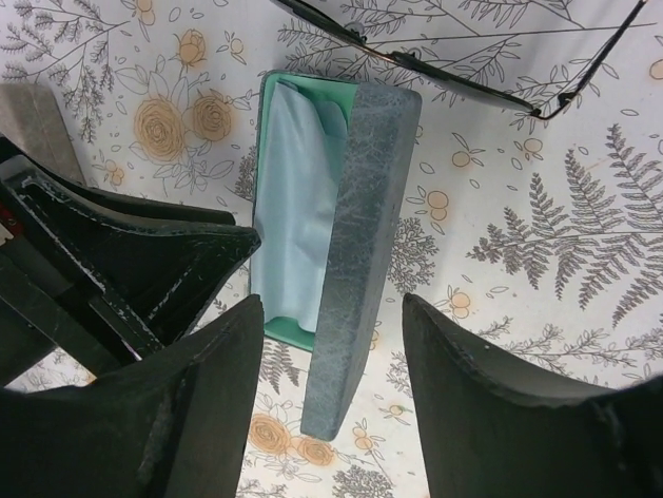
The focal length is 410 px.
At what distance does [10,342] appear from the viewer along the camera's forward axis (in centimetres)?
14.9

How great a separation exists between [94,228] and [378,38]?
15.6cm

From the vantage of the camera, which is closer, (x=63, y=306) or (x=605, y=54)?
(x=63, y=306)

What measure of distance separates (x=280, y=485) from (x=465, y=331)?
303 mm

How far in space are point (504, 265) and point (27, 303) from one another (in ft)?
0.698

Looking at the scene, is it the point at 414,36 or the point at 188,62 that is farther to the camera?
the point at 188,62

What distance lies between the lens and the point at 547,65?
18.5 cm

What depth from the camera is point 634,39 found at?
0.172 m

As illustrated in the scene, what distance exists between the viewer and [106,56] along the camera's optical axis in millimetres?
258

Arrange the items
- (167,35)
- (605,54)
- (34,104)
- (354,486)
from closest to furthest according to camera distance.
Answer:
1. (605,54)
2. (167,35)
3. (34,104)
4. (354,486)

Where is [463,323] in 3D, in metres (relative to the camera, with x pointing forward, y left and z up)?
(0.240, -0.077, -0.043)

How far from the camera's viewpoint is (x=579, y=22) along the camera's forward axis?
17.6 cm

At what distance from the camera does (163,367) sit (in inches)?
3.24

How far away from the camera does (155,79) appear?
9.93 inches

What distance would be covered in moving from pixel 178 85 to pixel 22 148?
0.359 ft

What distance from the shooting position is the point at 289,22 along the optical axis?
0.708ft

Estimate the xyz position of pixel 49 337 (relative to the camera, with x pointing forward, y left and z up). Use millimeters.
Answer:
(148, 102, -32)

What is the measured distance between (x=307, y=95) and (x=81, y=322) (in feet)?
0.486

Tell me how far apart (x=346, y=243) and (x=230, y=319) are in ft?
0.182

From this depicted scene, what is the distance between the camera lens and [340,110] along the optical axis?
217 millimetres

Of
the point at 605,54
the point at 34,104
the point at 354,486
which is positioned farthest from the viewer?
the point at 354,486

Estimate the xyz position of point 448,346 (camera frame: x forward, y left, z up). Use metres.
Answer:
(0.094, -0.027, -0.022)

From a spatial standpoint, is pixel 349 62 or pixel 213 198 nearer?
pixel 349 62
